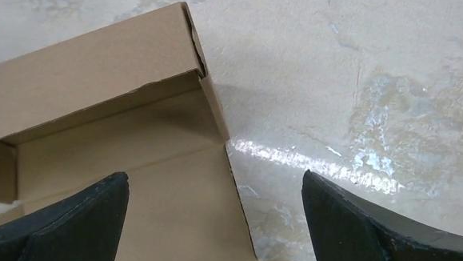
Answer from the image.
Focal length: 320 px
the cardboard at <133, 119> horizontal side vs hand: left
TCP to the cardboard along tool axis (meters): 0.095
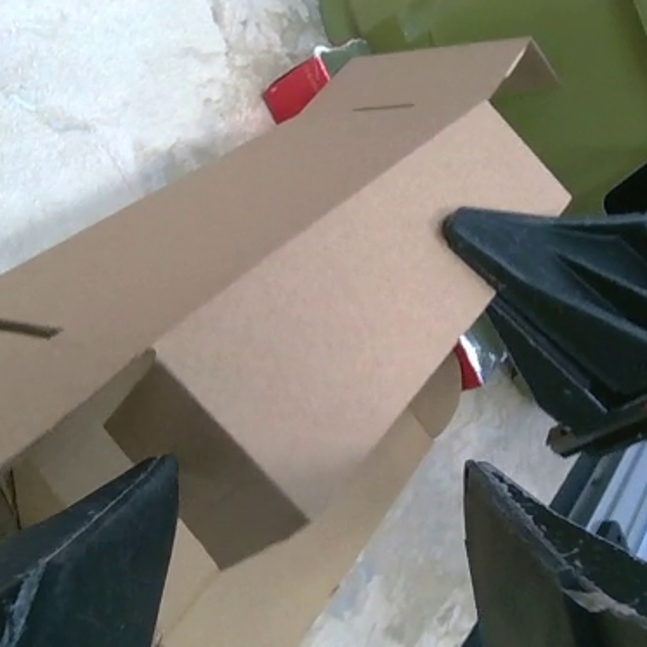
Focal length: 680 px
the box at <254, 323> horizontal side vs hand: left
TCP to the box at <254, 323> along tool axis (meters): 0.035
